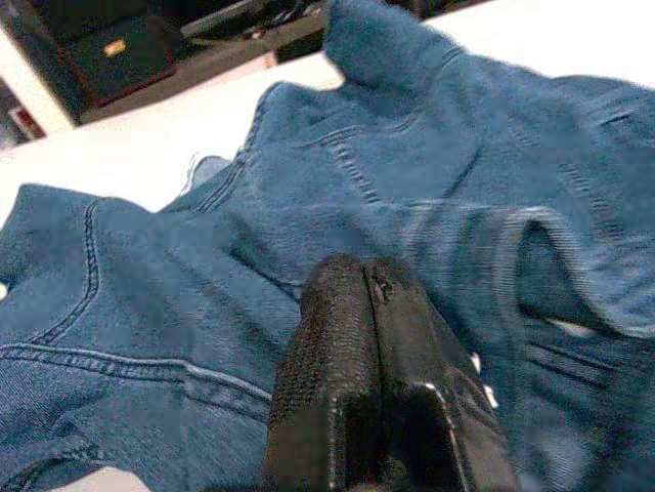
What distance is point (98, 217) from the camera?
0.690 ft

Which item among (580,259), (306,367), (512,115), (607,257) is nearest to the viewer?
(306,367)

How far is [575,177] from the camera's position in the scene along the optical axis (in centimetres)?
20.0

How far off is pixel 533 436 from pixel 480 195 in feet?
0.407

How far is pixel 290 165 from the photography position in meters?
0.247

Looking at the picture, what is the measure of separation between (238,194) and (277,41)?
1.037 m

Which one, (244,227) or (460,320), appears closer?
(460,320)

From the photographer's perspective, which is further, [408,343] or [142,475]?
[142,475]

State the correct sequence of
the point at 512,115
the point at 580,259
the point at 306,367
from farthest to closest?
the point at 512,115 → the point at 580,259 → the point at 306,367

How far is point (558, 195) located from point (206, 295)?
165 millimetres

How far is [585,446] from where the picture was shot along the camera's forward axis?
4.53 inches

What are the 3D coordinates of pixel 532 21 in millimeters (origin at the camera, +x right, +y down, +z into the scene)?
(197, -219, 401)

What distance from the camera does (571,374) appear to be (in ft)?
0.419

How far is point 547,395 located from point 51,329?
0.211 meters

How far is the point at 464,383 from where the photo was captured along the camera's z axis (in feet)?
0.207

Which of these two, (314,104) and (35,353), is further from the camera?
(314,104)

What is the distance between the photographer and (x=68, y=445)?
0.142 metres

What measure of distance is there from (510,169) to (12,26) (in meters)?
1.121

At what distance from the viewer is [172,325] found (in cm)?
15.8

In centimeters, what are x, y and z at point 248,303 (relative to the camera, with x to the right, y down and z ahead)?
(-2.9, 2.1, 14.8)

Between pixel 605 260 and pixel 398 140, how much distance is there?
0.478 feet

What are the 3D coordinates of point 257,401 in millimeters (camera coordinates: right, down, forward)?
(-20, 42, 112)

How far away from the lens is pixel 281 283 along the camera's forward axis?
160 mm
